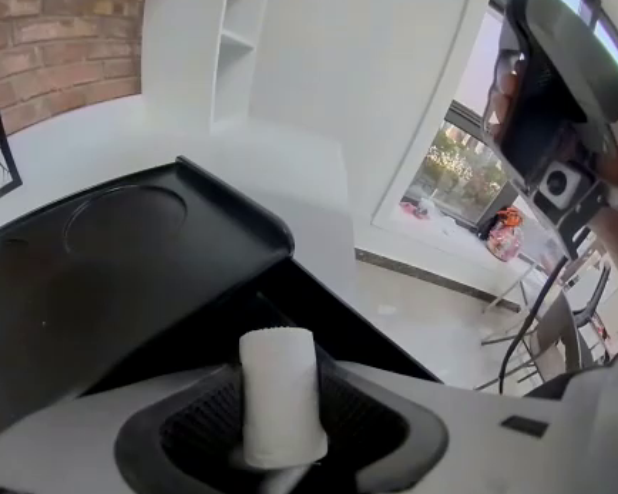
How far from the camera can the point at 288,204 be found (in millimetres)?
314

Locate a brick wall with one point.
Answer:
(10, 12)

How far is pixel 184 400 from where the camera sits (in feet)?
0.193

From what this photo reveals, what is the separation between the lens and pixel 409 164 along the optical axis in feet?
3.380

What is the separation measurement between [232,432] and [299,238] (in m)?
0.210

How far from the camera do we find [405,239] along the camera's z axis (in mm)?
1294

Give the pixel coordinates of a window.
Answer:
(493, 160)

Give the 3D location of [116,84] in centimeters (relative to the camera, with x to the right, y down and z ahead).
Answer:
(-55.1, -49.4, 39.6)

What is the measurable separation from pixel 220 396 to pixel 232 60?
93.3cm

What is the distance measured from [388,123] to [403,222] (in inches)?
22.84

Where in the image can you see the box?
(64,288)

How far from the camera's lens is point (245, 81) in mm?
658

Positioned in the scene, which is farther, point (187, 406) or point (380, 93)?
point (380, 93)

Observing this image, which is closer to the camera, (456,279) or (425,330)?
(425,330)

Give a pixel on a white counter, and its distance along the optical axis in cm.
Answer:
(292, 167), 43.1 cm

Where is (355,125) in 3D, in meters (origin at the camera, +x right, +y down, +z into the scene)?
(0.230, -0.579, 0.955)

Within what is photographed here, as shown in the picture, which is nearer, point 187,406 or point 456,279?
point 187,406

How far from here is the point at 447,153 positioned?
3.969ft

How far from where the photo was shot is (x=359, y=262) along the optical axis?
4.524 feet

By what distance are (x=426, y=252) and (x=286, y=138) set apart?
1.172 meters

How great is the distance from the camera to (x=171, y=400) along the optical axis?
0.056 metres
